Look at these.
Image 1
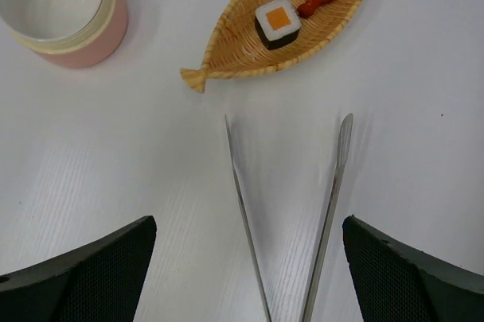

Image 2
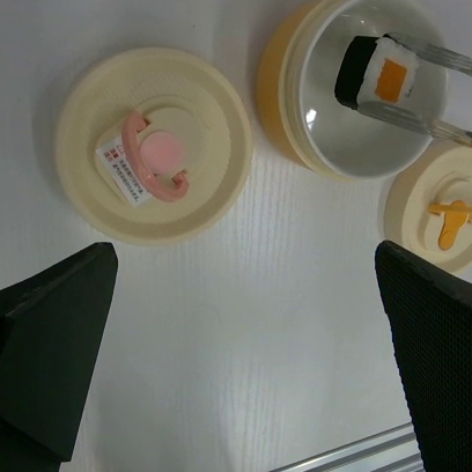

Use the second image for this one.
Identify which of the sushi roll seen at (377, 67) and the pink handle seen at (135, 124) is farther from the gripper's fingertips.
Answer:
the sushi roll
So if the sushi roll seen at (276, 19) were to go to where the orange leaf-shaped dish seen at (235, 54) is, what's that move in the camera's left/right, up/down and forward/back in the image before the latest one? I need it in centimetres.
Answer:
left: 4.3 centimeters; down: 3.4 centimeters; forward: 0.8 centimeters
